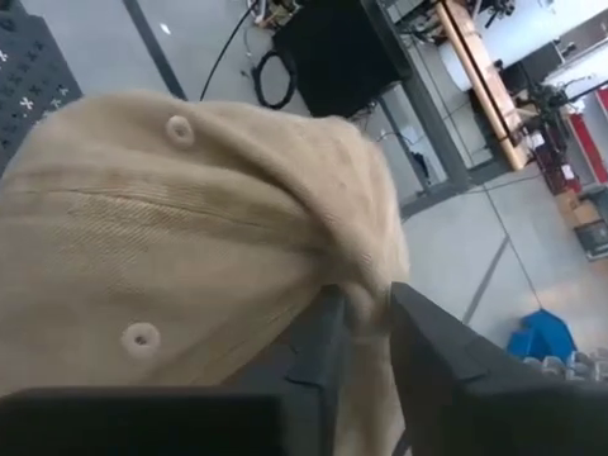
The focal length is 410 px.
tool-frame up/down offset to the cloth at (x=176, y=217): up 0.8 inches
sideways alignment to the cloth at (x=176, y=217): left 2.0 inches
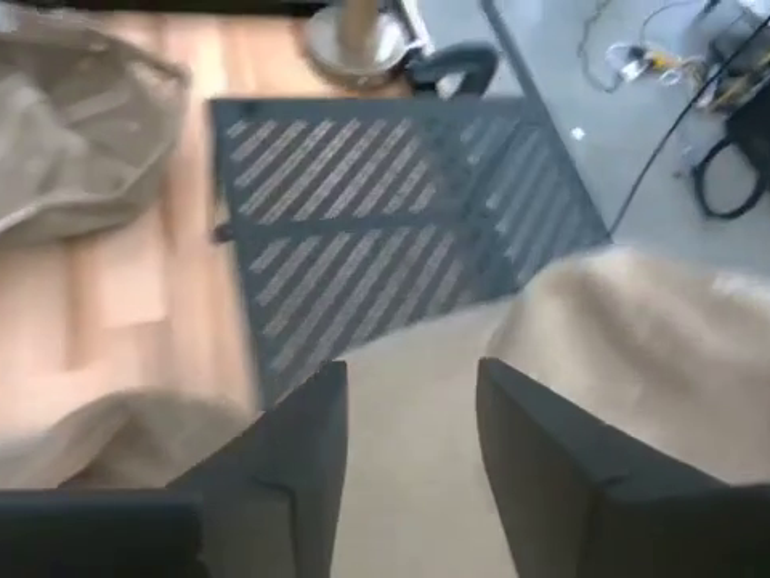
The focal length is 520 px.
tool-frame up/down offset to the cloth at (x=20, y=111): up 1.8 inches
sideways alignment to the cloth at (x=20, y=111): left 10.2 inches
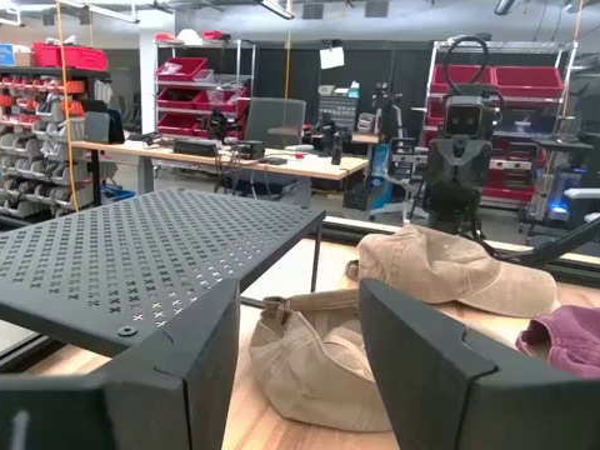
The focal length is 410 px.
tool-frame up/down offset to the cloth at (x=310, y=369): down 6.9 inches
sideways alignment to the cloth at (x=310, y=369): right 1.1 inches
